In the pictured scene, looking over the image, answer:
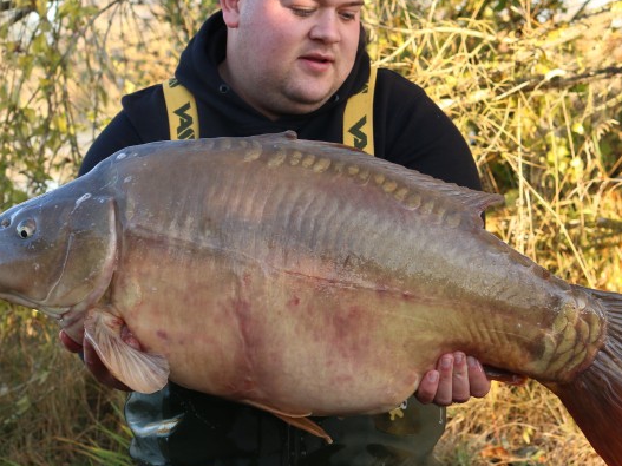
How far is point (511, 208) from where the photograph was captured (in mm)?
4176

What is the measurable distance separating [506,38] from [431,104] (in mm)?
1449

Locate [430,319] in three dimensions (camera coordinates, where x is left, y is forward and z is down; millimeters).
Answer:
(-205, 1896, 148)

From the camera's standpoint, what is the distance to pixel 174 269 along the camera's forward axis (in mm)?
1879

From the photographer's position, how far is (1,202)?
3.85 m

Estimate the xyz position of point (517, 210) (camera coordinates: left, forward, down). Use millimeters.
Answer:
(-789, 4183, -85)

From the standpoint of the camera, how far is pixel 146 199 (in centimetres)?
191

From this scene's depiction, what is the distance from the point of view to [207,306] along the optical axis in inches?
73.9

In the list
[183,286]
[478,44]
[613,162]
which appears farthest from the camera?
[613,162]

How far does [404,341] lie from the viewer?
6.24 feet

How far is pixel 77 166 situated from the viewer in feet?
14.0

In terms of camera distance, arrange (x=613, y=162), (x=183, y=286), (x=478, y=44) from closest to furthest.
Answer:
1. (x=183, y=286)
2. (x=478, y=44)
3. (x=613, y=162)

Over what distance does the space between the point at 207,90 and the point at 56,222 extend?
23.2 inches

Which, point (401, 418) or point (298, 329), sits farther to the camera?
point (401, 418)

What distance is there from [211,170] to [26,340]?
2591 mm

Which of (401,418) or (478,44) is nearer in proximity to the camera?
(401,418)

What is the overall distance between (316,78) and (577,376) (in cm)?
83

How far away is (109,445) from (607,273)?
2.02m

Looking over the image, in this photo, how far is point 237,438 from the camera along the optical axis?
227cm

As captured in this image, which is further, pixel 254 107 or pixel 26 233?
pixel 254 107

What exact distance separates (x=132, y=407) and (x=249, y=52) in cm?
81

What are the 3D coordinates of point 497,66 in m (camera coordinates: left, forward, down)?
(-0.66, 3.84, -0.59)

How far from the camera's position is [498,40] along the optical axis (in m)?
3.89
